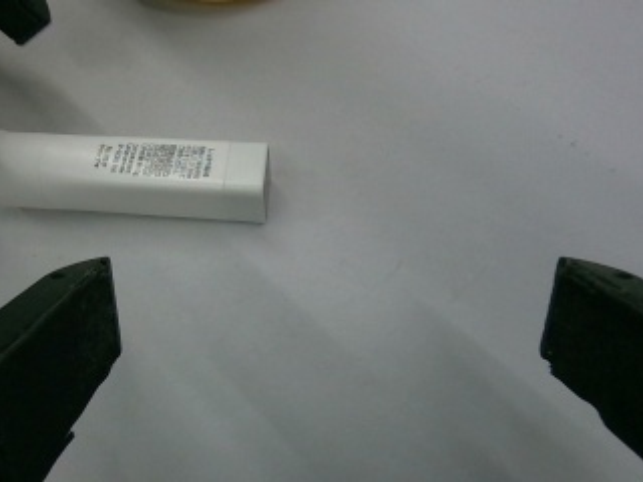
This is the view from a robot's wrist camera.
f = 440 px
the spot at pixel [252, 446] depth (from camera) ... 11.1cm
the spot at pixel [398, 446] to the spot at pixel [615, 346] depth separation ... 3.9cm
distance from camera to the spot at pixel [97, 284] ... 7.4cm
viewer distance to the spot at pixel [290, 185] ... 14.7cm
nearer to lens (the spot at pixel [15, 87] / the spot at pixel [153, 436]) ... the spot at pixel [153, 436]
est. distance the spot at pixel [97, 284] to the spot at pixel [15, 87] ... 14.0cm
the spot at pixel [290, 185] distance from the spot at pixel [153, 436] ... 8.6cm
